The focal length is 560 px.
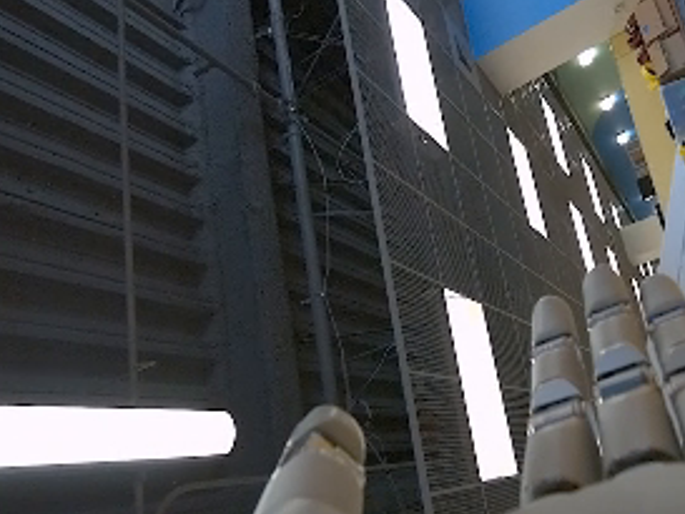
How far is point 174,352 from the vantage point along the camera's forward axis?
249.9 centimetres

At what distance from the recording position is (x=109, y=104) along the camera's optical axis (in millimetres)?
2760

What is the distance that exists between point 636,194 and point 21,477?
16.053 ft

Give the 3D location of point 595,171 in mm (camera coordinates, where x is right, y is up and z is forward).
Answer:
(2470, 786, 5093)

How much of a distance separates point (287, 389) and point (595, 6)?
459.6cm

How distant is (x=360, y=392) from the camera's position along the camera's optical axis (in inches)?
117.46

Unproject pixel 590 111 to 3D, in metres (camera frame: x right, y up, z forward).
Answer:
(2.372, 1.294, 5.038)

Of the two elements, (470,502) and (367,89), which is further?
(367,89)

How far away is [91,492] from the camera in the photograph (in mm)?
1863

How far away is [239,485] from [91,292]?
84.5 centimetres

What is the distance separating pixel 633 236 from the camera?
4874mm

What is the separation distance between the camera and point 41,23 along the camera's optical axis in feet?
8.811

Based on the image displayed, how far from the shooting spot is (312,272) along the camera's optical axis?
3132 mm

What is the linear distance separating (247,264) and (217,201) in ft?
1.305

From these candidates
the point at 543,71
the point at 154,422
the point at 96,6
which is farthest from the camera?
the point at 543,71

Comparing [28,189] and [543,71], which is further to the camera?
[543,71]

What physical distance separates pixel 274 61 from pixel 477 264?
1.732 meters

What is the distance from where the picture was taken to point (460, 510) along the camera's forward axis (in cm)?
271.8

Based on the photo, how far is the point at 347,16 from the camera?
361.1cm

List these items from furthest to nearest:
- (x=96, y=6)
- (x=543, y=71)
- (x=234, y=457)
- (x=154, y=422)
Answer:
(x=543, y=71) > (x=96, y=6) > (x=234, y=457) > (x=154, y=422)

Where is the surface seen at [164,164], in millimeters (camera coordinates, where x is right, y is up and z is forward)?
(-756, 373, 2904)

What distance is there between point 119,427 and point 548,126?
4417 mm

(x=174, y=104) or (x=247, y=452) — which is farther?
(x=174, y=104)
